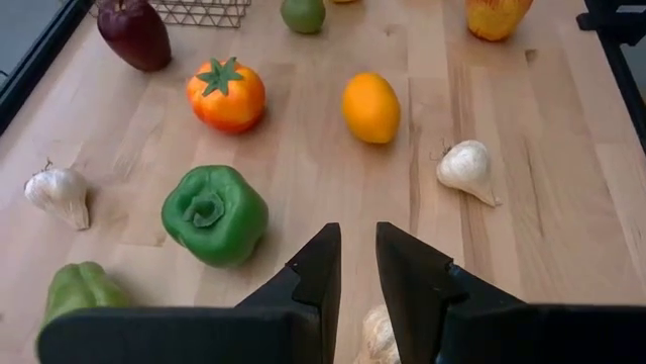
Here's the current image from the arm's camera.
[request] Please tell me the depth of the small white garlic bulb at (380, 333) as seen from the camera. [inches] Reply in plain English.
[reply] The depth of the small white garlic bulb at (380, 333) is 10.3 inches.
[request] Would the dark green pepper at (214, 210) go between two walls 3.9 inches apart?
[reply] yes
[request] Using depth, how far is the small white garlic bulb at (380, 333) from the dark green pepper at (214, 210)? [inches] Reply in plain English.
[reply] The straight-line distance between the small white garlic bulb at (380, 333) and the dark green pepper at (214, 210) is 6.4 inches.
